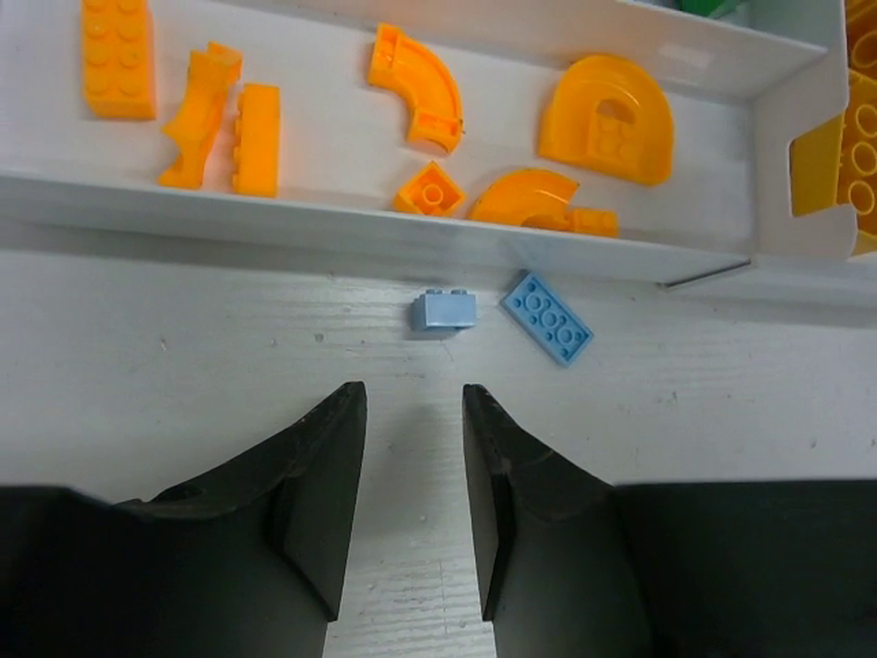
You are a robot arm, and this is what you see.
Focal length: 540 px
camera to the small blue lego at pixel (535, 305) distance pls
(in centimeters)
Approximately 18.2 centimeters.
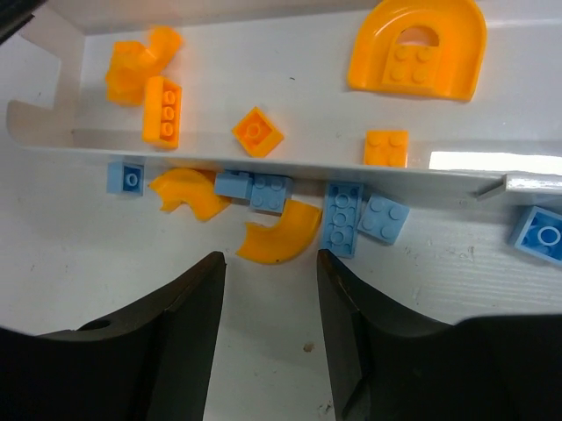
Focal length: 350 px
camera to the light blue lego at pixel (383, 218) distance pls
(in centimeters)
Approximately 13.8 centimeters.
